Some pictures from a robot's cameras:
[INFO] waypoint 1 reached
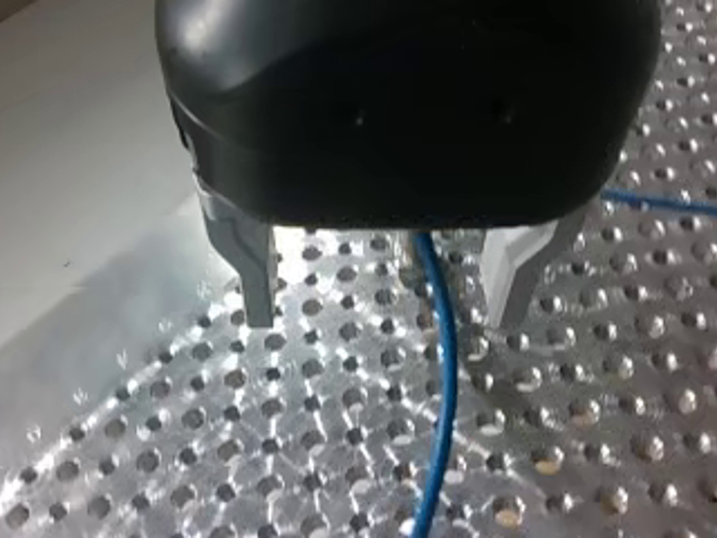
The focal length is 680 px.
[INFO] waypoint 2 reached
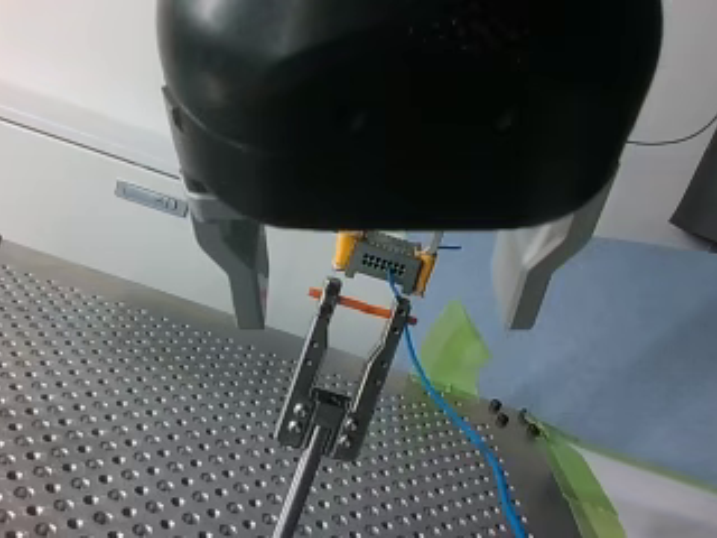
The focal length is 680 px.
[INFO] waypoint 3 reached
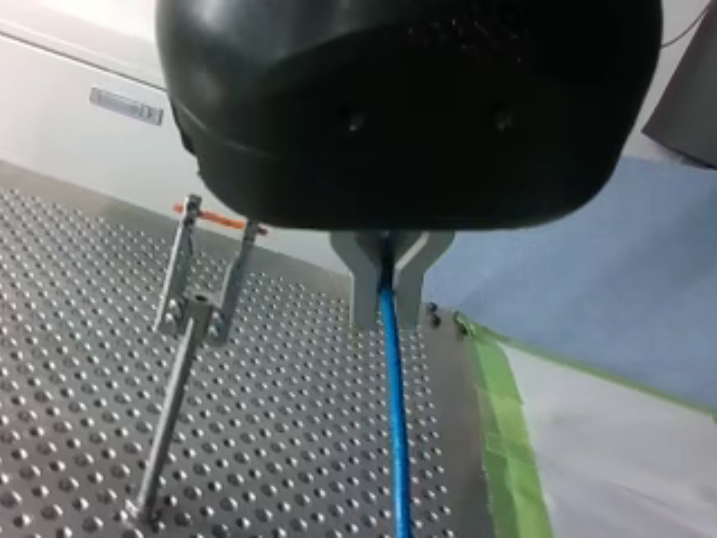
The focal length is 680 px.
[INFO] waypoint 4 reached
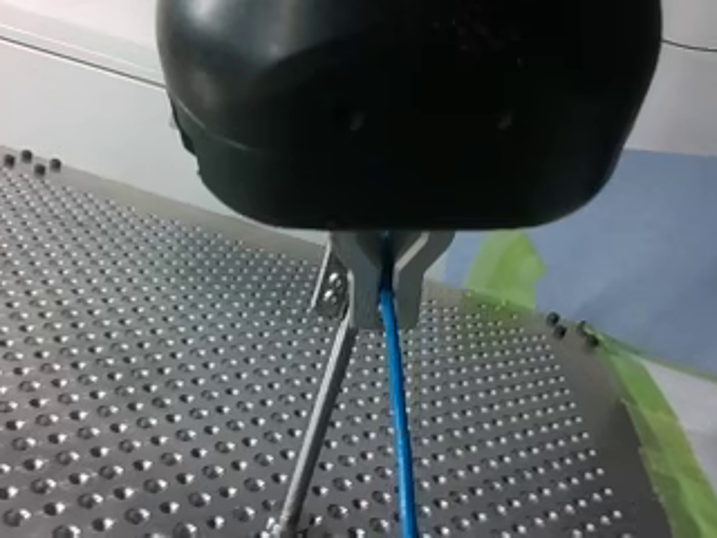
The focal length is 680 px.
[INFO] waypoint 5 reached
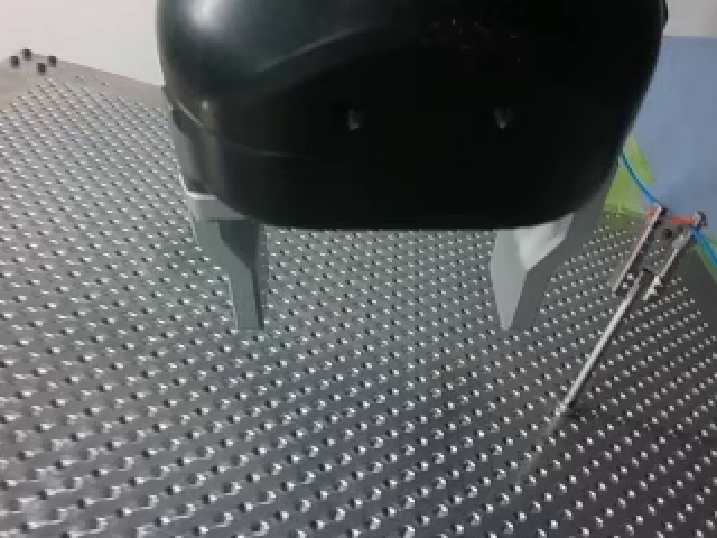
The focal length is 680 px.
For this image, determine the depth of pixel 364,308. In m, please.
Looks like 0.543 meters.
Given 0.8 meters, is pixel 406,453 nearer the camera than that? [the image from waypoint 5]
Yes
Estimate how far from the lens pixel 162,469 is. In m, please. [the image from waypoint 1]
Its depth is about 0.222 meters.
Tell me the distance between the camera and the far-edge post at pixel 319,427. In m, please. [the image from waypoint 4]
0.270 meters from the camera.
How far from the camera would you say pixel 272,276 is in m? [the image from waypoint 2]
I'd estimate 1.104 meters.
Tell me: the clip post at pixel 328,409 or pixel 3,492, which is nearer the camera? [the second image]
The clip post at pixel 328,409 is closer to the camera.
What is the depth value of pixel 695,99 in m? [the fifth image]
Approximately 1.126 meters.
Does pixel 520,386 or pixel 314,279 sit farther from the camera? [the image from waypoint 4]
Pixel 314,279 is more distant.
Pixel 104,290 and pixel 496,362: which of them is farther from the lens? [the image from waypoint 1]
pixel 104,290
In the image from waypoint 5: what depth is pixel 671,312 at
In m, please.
Depth: 0.669 meters.
